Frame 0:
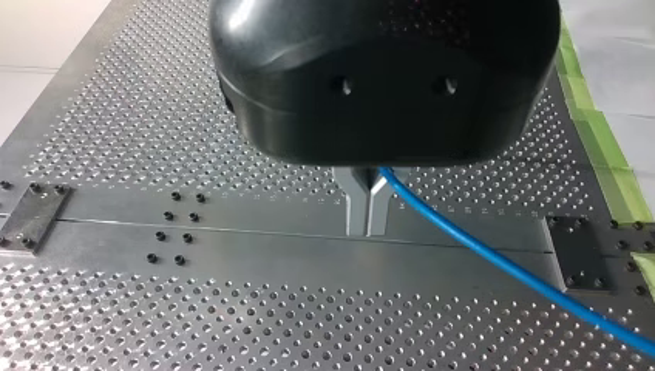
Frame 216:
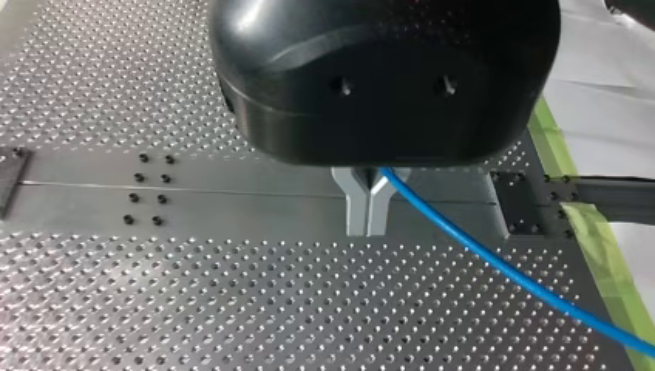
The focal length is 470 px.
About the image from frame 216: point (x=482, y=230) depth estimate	23.0 inches
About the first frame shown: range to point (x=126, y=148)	24.7 inches
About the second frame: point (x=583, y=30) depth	35.0 inches
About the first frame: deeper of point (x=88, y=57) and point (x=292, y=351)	point (x=88, y=57)
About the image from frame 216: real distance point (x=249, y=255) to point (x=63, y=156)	10.2 inches
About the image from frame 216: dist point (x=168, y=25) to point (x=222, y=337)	20.0 inches
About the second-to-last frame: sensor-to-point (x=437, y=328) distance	18.6 inches
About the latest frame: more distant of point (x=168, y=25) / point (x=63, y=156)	point (x=168, y=25)
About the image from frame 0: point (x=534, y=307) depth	19.4 inches
